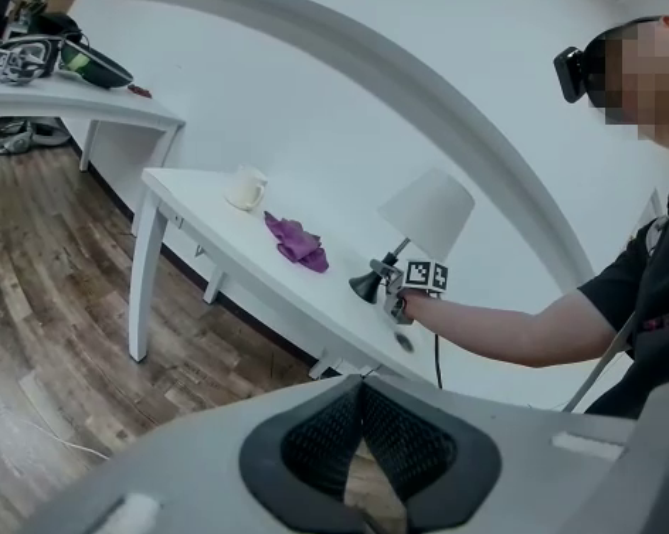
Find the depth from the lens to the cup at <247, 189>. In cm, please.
48.8 cm.
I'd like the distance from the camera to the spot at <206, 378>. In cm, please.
79.5 cm.
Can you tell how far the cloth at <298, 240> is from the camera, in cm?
49.5 cm.
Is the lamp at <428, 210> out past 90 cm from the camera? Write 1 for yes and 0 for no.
0
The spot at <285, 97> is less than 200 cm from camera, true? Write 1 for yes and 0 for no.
1
